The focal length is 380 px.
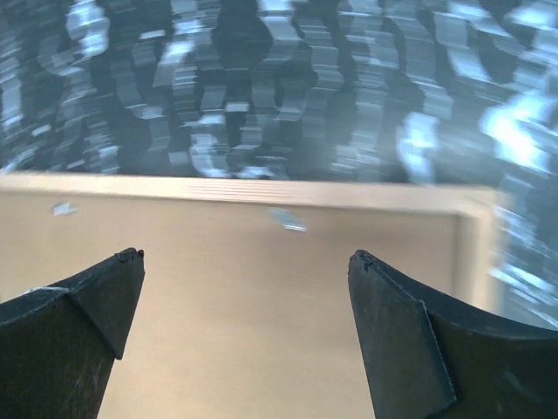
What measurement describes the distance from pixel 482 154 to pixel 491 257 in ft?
0.199

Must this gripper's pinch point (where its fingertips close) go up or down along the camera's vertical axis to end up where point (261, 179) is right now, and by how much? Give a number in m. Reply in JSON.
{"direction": "up", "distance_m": 0.040}

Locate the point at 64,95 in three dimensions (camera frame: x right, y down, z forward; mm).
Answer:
(-182, -97, 312)

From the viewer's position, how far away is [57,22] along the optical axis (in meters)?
0.309

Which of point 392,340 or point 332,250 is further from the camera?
point 332,250

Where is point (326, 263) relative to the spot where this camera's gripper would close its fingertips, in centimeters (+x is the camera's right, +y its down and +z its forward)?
(4.6, 1.7, 10.7)

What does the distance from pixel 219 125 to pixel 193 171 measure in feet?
0.130

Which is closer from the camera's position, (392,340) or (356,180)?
(392,340)

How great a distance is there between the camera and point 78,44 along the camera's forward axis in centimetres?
30.4

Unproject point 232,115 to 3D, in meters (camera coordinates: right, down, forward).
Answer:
(-0.034, -0.067, 0.268)

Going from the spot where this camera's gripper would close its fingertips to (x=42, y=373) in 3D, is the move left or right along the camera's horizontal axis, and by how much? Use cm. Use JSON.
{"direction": "left", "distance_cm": 3.6}

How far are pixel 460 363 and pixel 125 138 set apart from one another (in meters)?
0.289

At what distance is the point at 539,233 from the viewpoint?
0.218 meters

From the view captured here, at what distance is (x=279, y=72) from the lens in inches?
10.07

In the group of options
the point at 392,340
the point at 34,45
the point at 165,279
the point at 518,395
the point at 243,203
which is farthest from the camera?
the point at 34,45

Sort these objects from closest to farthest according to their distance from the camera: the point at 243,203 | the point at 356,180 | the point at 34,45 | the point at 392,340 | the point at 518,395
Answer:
the point at 518,395
the point at 392,340
the point at 356,180
the point at 243,203
the point at 34,45

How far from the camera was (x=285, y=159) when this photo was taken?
0.259m

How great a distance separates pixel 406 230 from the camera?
0.239 m

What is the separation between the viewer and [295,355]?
0.268 meters

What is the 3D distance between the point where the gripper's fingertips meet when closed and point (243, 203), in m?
0.124

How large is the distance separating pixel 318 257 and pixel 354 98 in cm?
10.6

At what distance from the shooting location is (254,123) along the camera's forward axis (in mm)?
264

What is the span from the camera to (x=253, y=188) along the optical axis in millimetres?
267

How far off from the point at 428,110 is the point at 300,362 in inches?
7.36

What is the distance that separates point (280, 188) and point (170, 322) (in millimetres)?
139

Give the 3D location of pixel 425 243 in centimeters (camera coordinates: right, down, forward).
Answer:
(9.0, 2.1, 23.7)

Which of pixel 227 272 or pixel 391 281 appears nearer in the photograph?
pixel 391 281
